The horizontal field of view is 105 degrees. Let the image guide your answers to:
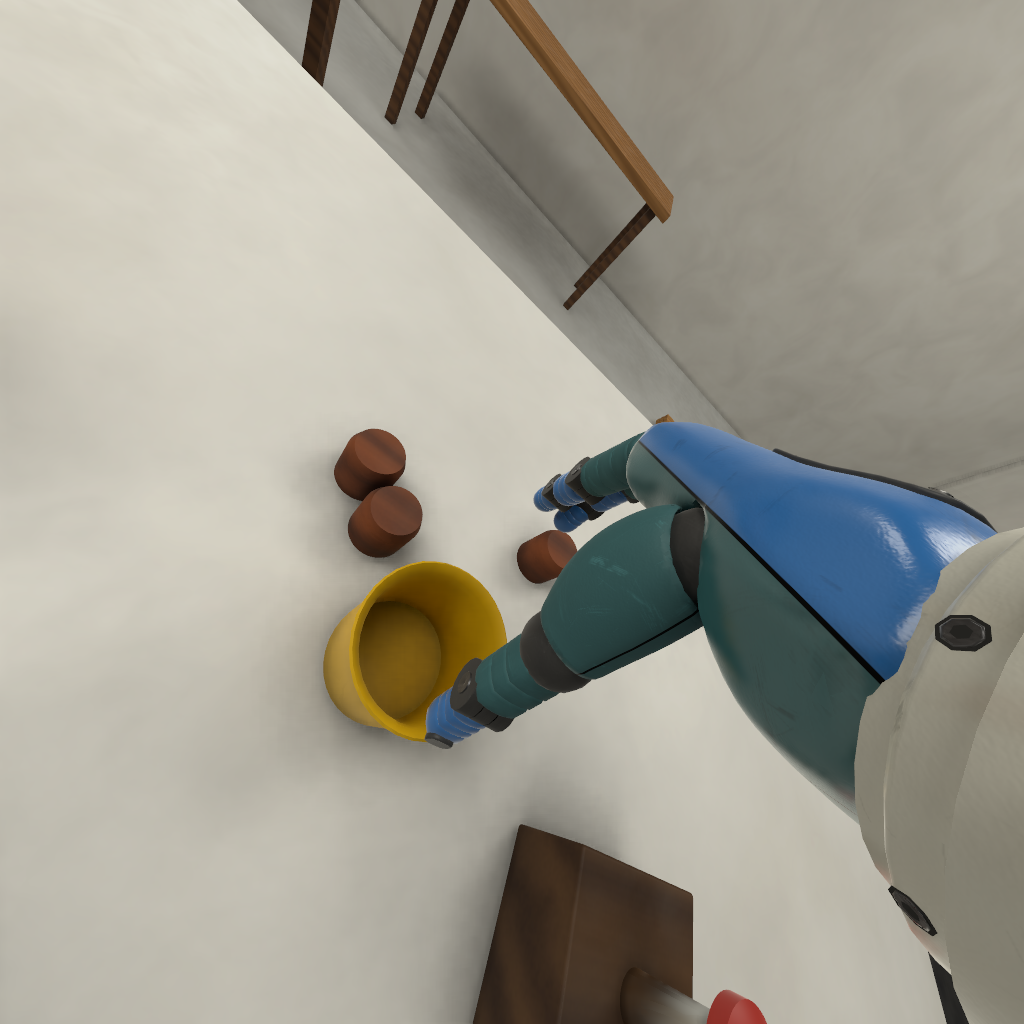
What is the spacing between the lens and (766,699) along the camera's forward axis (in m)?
0.058

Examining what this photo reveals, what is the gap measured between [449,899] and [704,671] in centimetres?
34.4

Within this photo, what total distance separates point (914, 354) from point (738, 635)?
446.6 cm

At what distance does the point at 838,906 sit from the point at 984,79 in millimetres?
3862

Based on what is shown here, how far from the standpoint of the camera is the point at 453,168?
8.141ft

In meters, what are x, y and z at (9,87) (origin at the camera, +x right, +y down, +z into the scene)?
(-0.312, -0.264, 0.241)

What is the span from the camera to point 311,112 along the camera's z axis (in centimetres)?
40.7

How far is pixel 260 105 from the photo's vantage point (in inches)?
14.40

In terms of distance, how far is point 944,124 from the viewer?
221.1cm

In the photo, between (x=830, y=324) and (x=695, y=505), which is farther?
(x=830, y=324)

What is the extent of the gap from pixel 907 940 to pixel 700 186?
366.4 centimetres

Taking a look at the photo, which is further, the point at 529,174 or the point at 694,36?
the point at 529,174

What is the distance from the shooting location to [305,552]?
240 millimetres

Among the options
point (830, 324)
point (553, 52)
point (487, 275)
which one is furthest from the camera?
point (830, 324)

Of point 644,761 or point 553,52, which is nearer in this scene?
point 644,761

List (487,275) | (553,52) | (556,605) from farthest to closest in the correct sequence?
1. (553,52)
2. (487,275)
3. (556,605)

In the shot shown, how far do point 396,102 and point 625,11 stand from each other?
57.33 inches

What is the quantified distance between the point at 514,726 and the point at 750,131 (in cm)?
367.6

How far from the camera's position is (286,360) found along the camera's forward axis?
11.10 inches

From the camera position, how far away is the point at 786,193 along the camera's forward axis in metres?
2.598

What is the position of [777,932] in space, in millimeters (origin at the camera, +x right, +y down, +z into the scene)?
(244, 387, 356)

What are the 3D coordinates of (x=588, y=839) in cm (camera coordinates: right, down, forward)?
(5.5, 23.7, 28.0)

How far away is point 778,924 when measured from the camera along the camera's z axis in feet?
1.185
